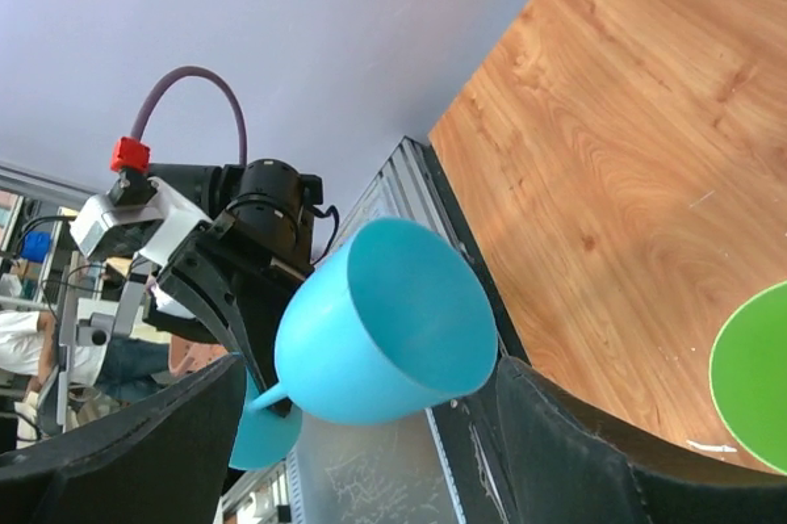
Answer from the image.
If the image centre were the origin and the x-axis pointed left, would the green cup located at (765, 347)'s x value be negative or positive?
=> Negative.
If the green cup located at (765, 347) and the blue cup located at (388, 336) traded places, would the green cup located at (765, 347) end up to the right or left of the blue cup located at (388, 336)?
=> Left.
